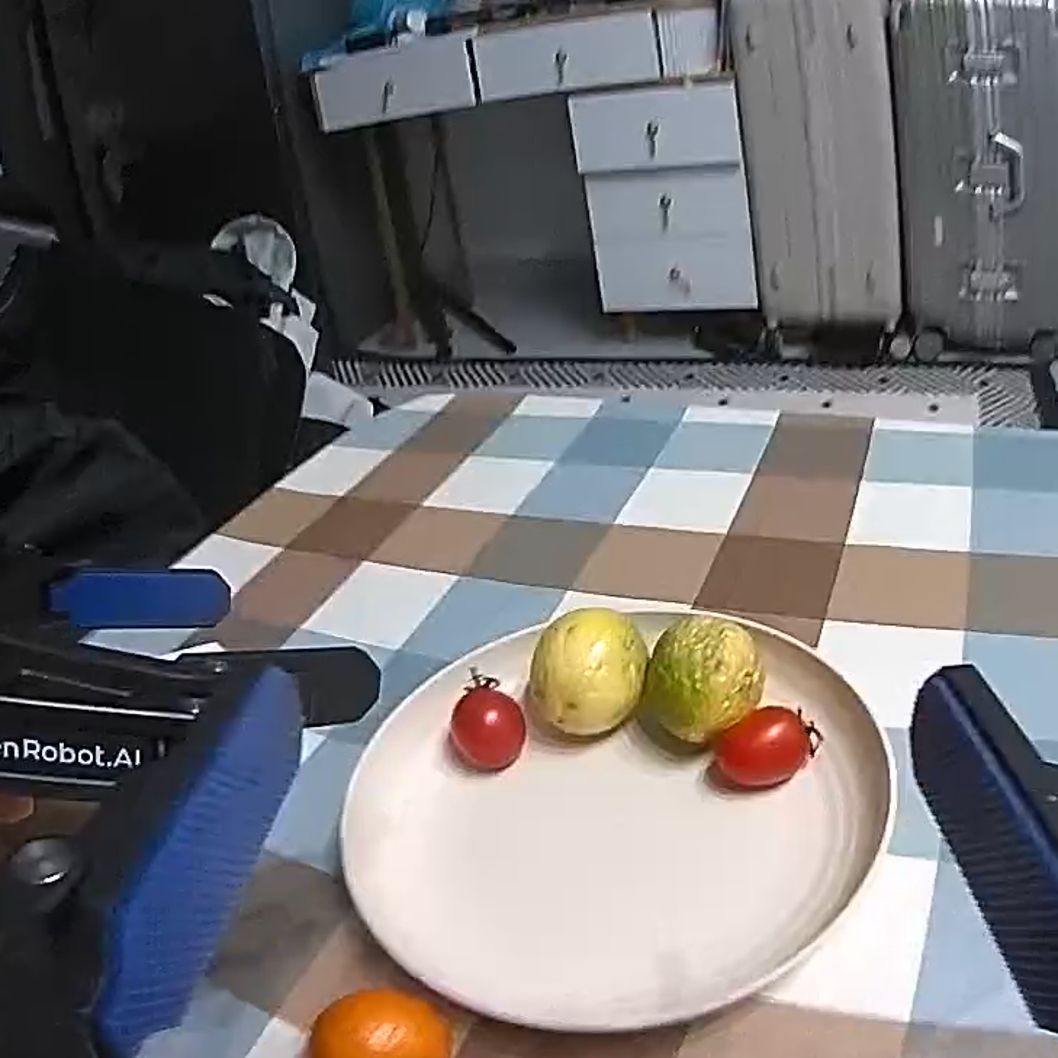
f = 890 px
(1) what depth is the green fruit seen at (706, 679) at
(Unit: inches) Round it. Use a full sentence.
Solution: From where the picture was taken, the green fruit seen at (706, 679) is about 13in away.
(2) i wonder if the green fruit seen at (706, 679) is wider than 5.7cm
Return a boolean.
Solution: False
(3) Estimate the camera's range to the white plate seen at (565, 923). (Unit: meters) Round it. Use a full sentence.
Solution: Looking through the camera, the white plate seen at (565, 923) is about 0.27m away.
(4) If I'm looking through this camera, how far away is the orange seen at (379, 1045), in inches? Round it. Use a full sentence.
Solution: The z-distance from the camera to the orange seen at (379, 1045) is 8in.
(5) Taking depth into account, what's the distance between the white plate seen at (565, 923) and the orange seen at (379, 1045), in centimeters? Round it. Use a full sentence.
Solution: The vector from the white plate seen at (565, 923) to the orange seen at (379, 1045) has a length of 9cm.
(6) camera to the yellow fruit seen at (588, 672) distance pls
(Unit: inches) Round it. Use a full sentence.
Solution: The yellow fruit seen at (588, 672) sits 13in from the camera.
